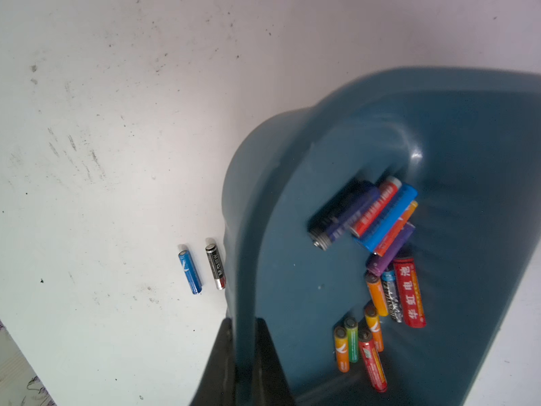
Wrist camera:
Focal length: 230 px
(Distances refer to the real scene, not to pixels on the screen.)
[INFO] the point at (200, 130) to the point at (36, 234) straight line: 0.246 m
[INFO] camera depth of the point at (89, 157): 0.201 m
[INFO] the point at (36, 234) distance from viewpoint: 0.243 m
